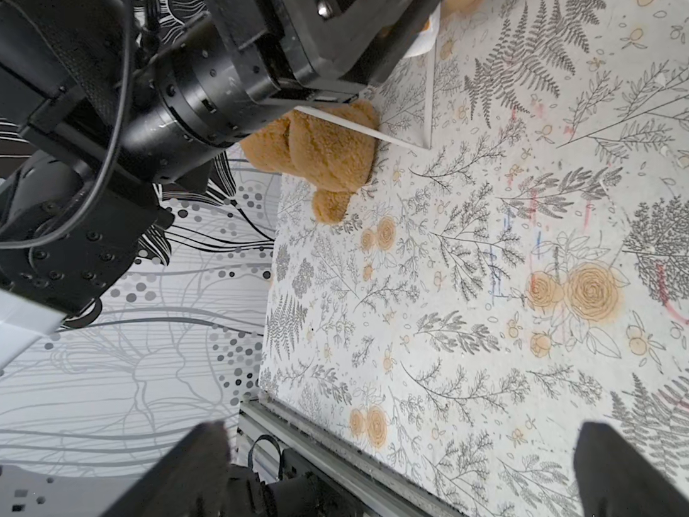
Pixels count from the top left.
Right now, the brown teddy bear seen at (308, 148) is 44.0 cm from the gripper tips.
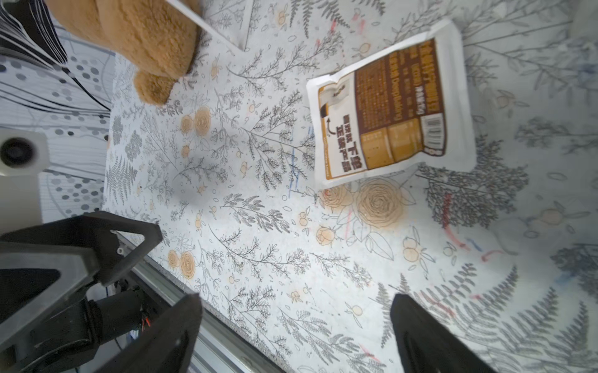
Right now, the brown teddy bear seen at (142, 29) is 32.1 cm from the gripper tips.
